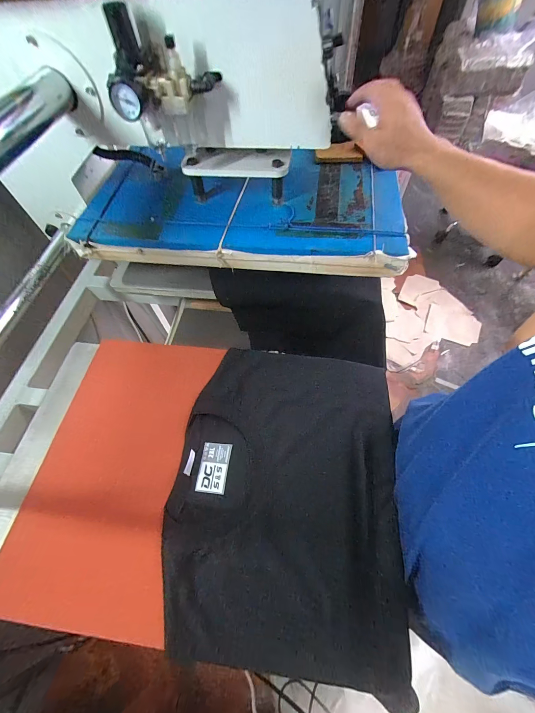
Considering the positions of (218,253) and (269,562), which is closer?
(269,562)

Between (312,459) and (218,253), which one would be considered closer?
(312,459)

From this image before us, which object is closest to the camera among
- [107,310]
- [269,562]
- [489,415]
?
[489,415]

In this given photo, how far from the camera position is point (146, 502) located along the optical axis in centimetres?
39.5

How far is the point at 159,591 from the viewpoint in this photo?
1.130 feet

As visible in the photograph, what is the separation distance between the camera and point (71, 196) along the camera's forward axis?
58.7 centimetres

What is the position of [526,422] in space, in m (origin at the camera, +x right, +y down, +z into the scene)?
(0.179, 0.046, 0.200)

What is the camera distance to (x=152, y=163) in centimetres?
56.9

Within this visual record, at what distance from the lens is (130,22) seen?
1.115ft

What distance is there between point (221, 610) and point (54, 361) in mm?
927

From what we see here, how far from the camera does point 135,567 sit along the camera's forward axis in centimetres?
36.2

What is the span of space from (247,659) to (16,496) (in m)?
0.393

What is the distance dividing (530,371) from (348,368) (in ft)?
0.964

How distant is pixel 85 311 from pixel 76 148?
2.100ft

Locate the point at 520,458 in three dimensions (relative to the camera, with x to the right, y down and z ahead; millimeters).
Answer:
(176, 71, 201)

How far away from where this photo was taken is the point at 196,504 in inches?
15.39

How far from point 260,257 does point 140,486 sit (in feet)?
1.331

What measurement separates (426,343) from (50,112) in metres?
1.703

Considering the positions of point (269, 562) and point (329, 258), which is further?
point (329, 258)

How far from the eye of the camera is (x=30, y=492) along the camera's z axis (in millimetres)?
407

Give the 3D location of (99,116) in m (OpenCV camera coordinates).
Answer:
(-0.268, -0.384, 0.449)

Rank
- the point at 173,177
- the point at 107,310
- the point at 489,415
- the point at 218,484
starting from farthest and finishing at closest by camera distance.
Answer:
the point at 107,310
the point at 173,177
the point at 218,484
the point at 489,415

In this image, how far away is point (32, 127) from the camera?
1.479 feet
